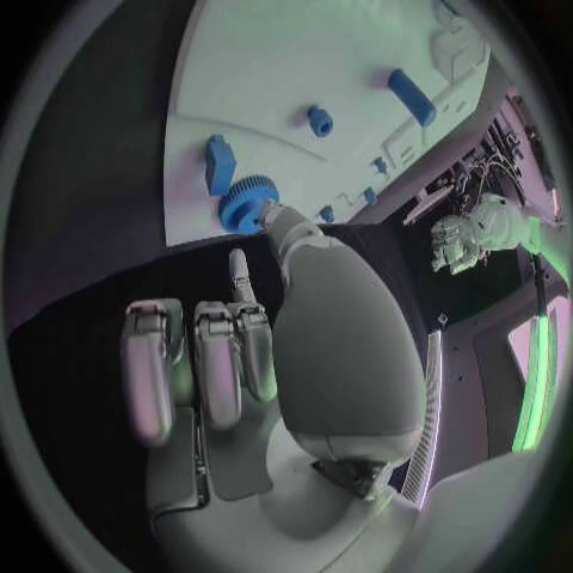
<question>From the camera's point of view, is the point at (188, 239) or the point at (146, 234) farther away?</question>
<answer>the point at (188, 239)</answer>
<question>From the camera's point of view, is the point at (310, 205) or the point at (225, 171) farther away?</question>
<answer>the point at (310, 205)</answer>
<question>From the camera's point of view, is the point at (388, 185) or the point at (189, 170) farther away?</question>
<answer>the point at (388, 185)</answer>
<question>So how far away from us is the point at (355, 123) in this picture, in inches?</question>
<answer>3.9 in</answer>
<question>Estimate how far the point at (225, 171) lies from the point at (355, 123) in the physical scene. I need it in inches.</question>
<answer>4.4 in</answer>
